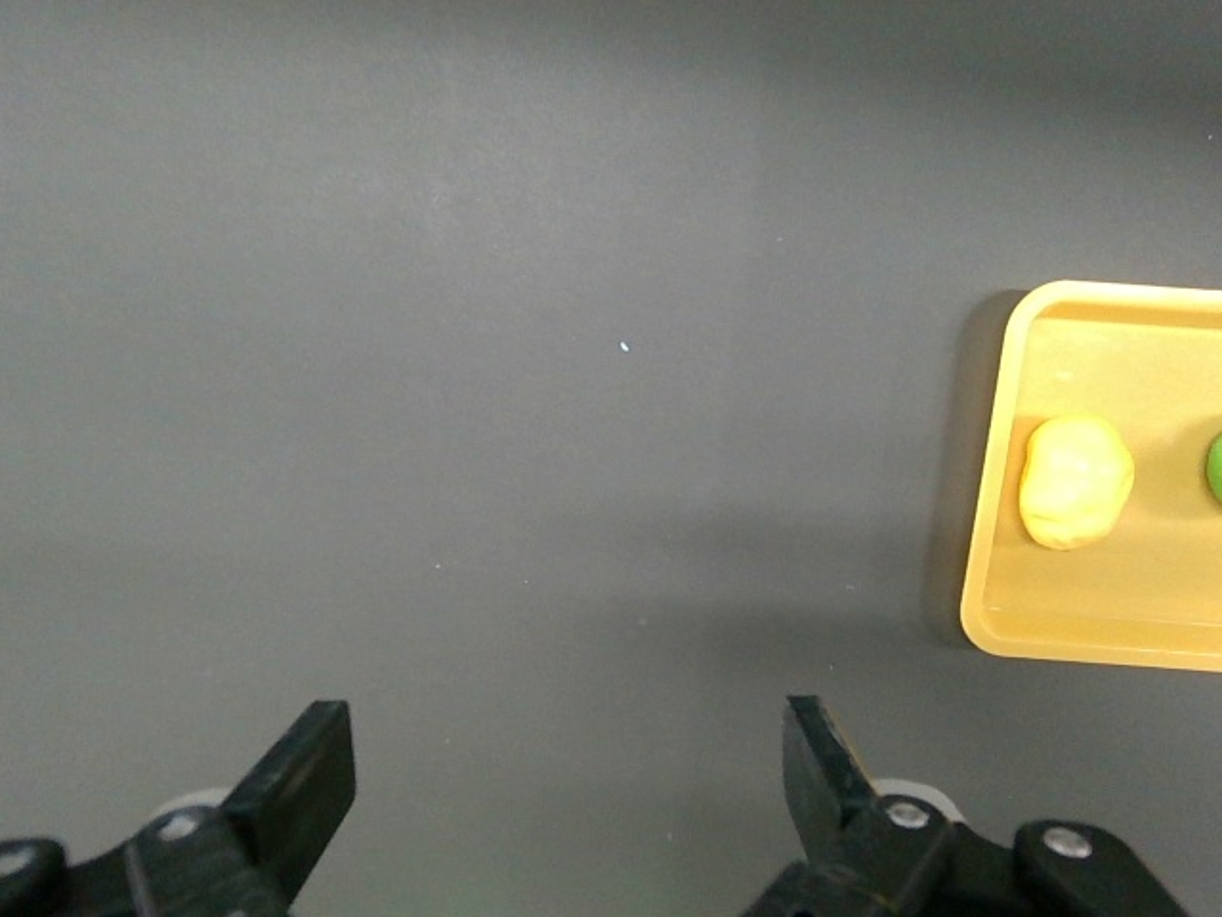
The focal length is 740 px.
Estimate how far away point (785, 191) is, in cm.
49.9
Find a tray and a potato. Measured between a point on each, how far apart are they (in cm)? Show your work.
Tray: at (1108, 344), depth: about 50.9 cm
Potato: at (1074, 482), depth: about 48.1 cm
Difference across the image: about 10.4 cm
Depth difference = 50.9 - 48.1 = 2.8 cm
Distance = sqrt(difference across the image^2 + depth difference^2) = sqrt(10.4^2 + 2.8^2) = 10.8 cm
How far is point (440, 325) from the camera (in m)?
0.52
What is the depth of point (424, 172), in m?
0.50
